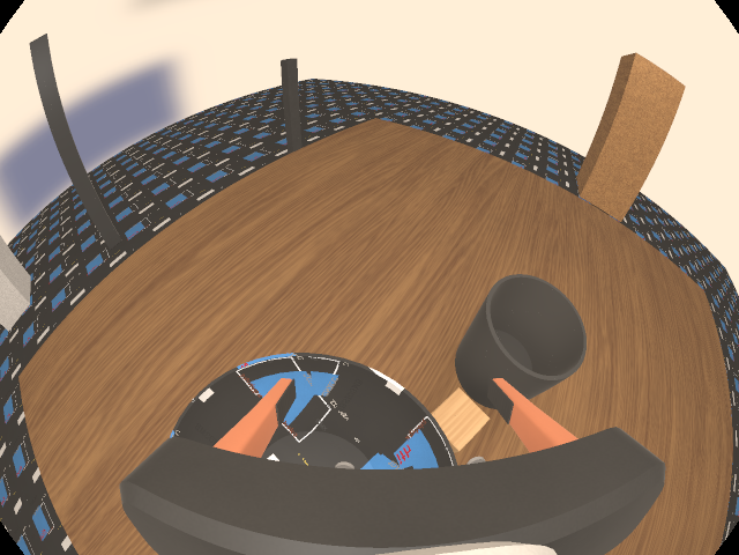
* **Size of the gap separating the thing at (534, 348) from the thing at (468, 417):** 0.6 inches
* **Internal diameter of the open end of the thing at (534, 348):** 3.2 inches
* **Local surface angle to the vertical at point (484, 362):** 2 deg
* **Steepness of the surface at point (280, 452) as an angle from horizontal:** 0 deg
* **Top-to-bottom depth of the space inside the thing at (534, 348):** 2.9 inches
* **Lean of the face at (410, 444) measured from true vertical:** 35 deg
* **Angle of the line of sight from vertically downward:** 41 deg
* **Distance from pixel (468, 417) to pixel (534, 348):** 4.3 inches
